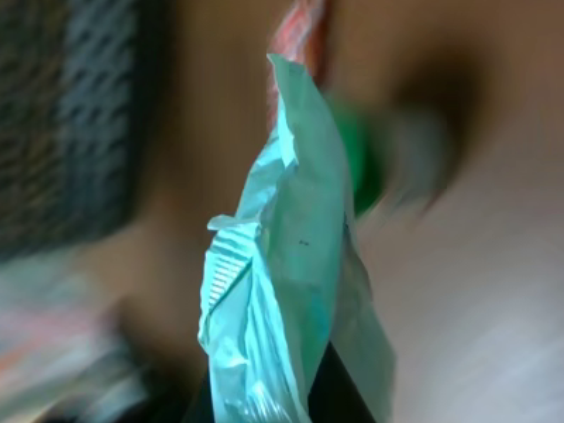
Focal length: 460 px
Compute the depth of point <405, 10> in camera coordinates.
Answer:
roughly 28.4 cm
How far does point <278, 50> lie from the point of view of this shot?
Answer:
roughly 33.5 cm
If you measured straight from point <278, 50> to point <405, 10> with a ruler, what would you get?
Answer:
roughly 9.3 cm
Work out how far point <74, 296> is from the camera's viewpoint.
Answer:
roughly 73.4 cm
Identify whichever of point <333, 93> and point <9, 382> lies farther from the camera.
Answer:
point <9, 382>
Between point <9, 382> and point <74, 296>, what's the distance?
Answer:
roughly 46.1 cm
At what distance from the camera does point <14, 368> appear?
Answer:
roughly 99.9 cm
